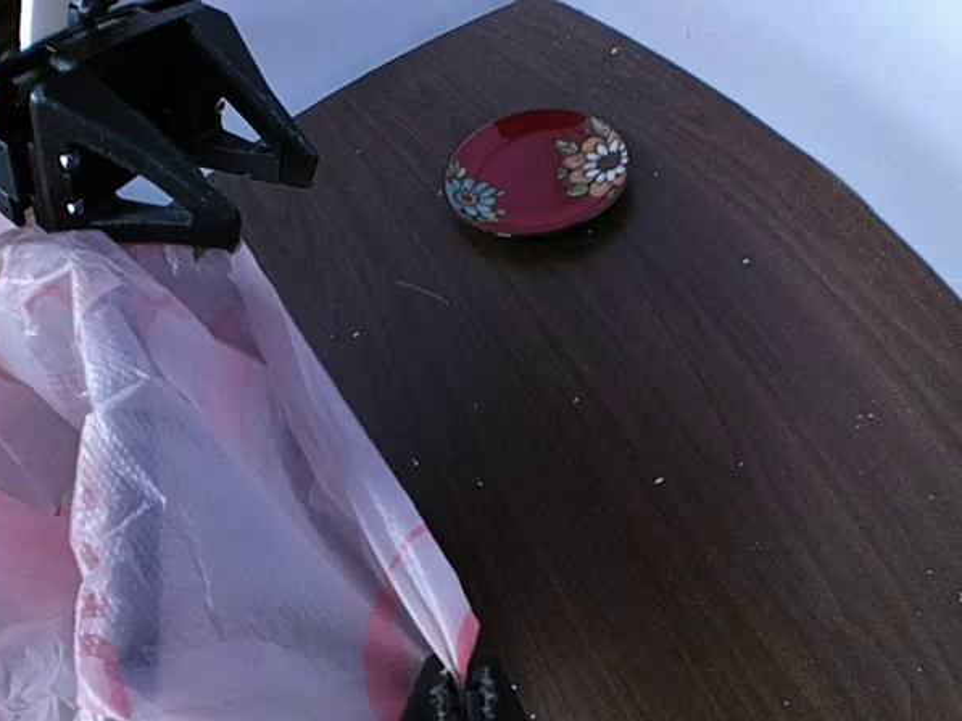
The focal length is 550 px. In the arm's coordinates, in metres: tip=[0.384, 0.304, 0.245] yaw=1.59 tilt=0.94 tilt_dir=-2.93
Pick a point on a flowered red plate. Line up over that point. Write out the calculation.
Flowered red plate: at (539, 170)
Going straight down, the gripper lands at: (561, 660)
Error right in the image: about 0.020 m, ignoring height (the point only appears left of the landing spot because of the viewpoint)
Error up in the image: about 0.375 m
Image right, in the arm's axes = (cos(yaw), sin(yaw)) = (cos(1.59), sin(1.59)) = (-0.019, 1.000)
Image up, in the arm's axes = (-sin(yaw), cos(yaw)) = (-1.000, -0.019)
Move = error right * image right + error up * image up = 0.020 * (-0.019, 1.000) + 0.375 * (-1.000, -0.019) = (-0.375, 0.013) m
Target = tip + move = (0.384, 0.304) + (-0.375, 0.013) = (0.009, 0.317) m
Distance to move = sqrt((-0.375)^2 + 0.013^2) = 0.375 m
Lined up before the move (within 0.02 m)? 0.375 >= 0.02, so no
